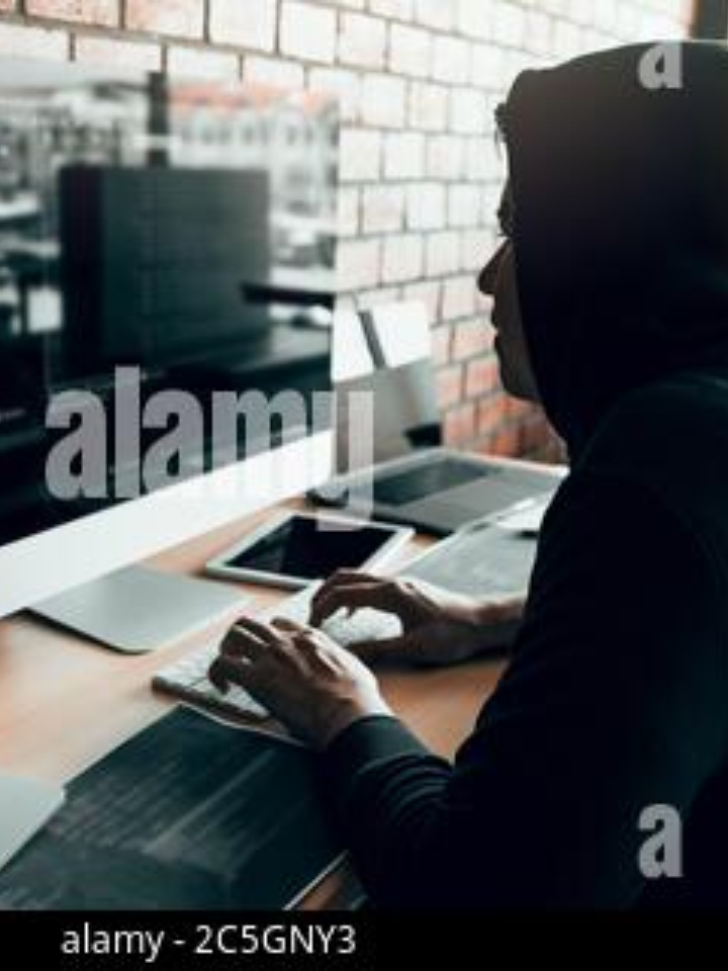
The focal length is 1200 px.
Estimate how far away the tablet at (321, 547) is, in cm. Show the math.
Edge pixels: (217, 578), (394, 524)
Actual size ≈ 24.0 cm
Size in the image = √((394 - 217)² + (578 - 524)²) = 185 px
Distance = focal length · actual size / size in the image = 1200 · 24.0 / 185 = 155.7 cm
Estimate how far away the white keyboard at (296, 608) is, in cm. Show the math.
Edge pixels: (152, 683), (399, 622)
Actual size ≈ 24.9 cm
Size in the image = √((399 - 152)² + (683 - 622)²) = 254 px
Distance = focal length · actual size / size in the image = 1200 · 24.9 / 254 = 117.6 cm
